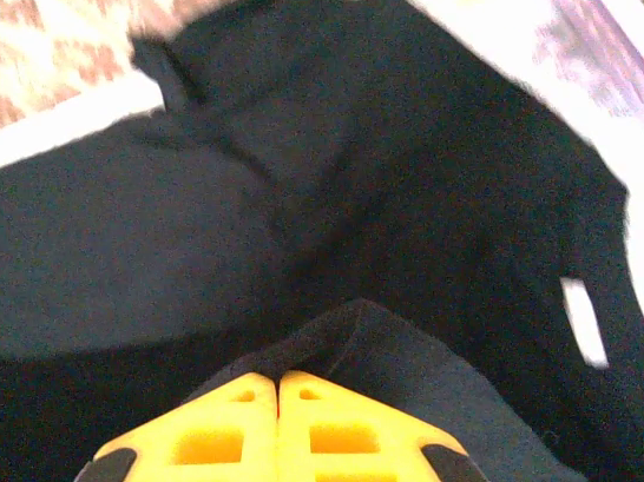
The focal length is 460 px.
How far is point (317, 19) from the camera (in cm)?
35.9
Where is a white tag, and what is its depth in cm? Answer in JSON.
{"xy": [580, 311], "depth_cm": 23.8}
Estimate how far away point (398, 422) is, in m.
0.07
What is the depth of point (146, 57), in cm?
43.4
